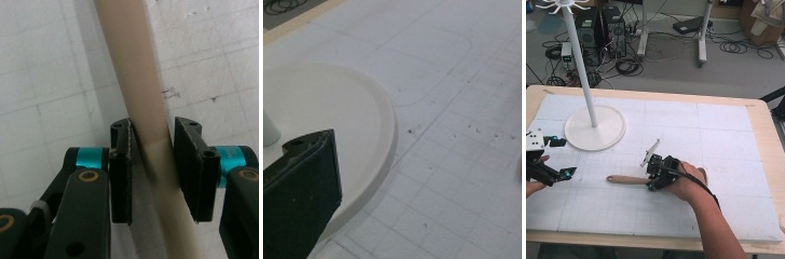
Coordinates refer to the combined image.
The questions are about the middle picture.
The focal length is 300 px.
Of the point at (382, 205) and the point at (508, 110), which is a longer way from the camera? The point at (508, 110).
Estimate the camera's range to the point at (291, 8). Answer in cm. 198.7 centimetres.
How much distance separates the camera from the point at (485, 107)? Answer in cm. 27.7 centimetres.
